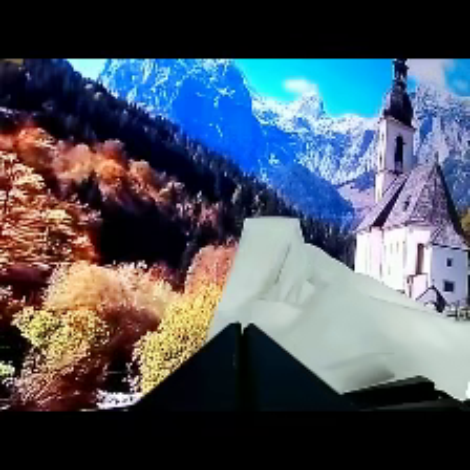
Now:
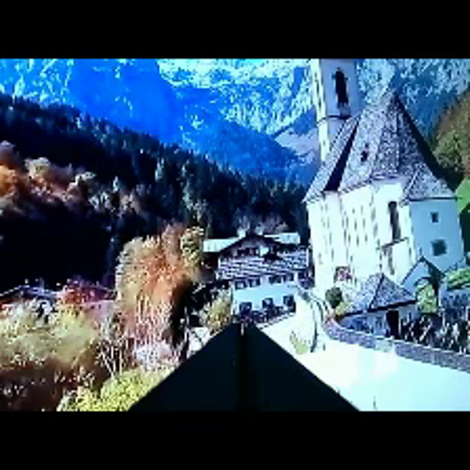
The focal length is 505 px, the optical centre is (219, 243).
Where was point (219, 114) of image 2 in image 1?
[294, 157]
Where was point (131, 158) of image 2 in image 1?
[215, 178]
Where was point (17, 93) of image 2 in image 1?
[129, 101]
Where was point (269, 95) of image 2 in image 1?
[340, 149]
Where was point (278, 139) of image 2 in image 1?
[340, 190]
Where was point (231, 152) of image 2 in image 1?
[299, 192]
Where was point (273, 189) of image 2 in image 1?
[329, 232]
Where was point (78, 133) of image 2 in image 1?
[175, 146]
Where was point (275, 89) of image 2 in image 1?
[346, 145]
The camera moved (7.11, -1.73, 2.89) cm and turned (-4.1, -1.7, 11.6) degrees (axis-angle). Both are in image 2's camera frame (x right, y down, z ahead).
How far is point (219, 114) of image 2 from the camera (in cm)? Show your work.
Same point in image 1: (294, 157)
Lens distortion: small
Without the rotation = (294, 157) rotated by (4.1, 1.7, -11.6) degrees = (288, 104)
Disparity in x = 288 − 219 = 69 px
Pixels from centre = 288 − 219 = 69 px
Depth = (focal length × move right − pixels from centre × move ahead) ÷ disparity = (505 × 7.11 − 69 × 2.89) ÷ 69 = (3590.55 − 199.41) ÷ 69 = 3391.14 ÷ 69 = 49.1 cm
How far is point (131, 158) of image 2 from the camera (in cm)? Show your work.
Same point in image 1: (215, 178)
Lens distortion: small
Without the rotation = (215, 178) rotated by (4.1, 1.7, -11.6) degrees = (213, 142)
Disparity in x = 213 − 131 = 82 px
Pixels from centre = 213 − 219 = -6 px
Depth = (focal length × move right − pixels from centre × move ahead) ÷ disparity = (505 × 7.11 − (-6) × 2.89) ÷ 82 = (3590.55 − (-17.34)) ÷ 82 = 3607.89 ÷ 82 = 44.0 cm
